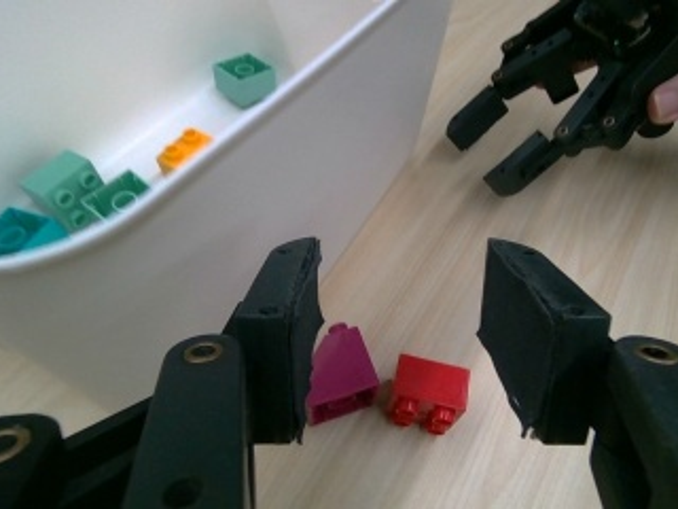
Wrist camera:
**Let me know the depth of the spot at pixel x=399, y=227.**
about 28.4 centimetres

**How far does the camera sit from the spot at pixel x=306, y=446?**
about 20.9 centimetres

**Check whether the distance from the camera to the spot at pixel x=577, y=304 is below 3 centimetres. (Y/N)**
N

